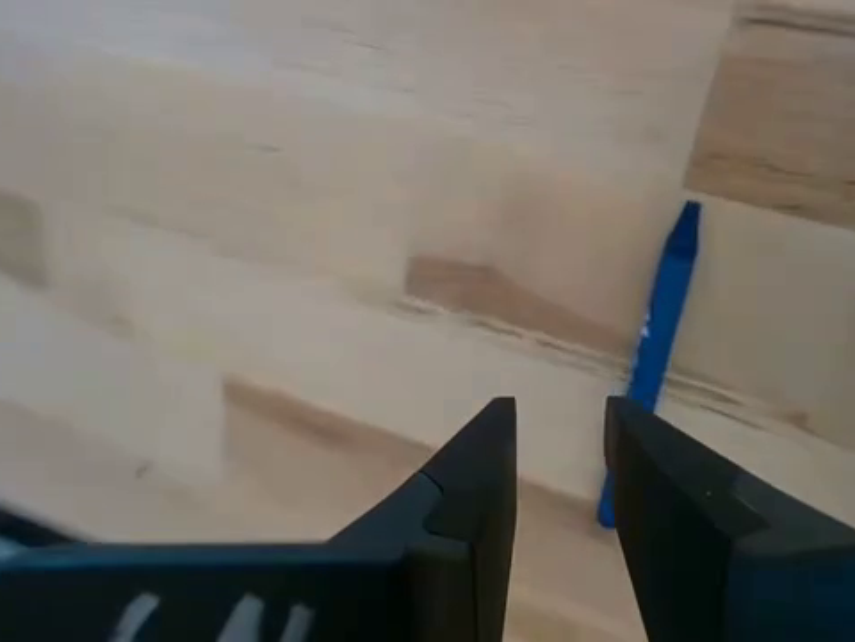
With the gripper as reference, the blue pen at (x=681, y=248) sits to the right.
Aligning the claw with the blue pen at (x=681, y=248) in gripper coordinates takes 2.9 cm right and 2.4 cm up.
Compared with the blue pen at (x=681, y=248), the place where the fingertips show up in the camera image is lower.
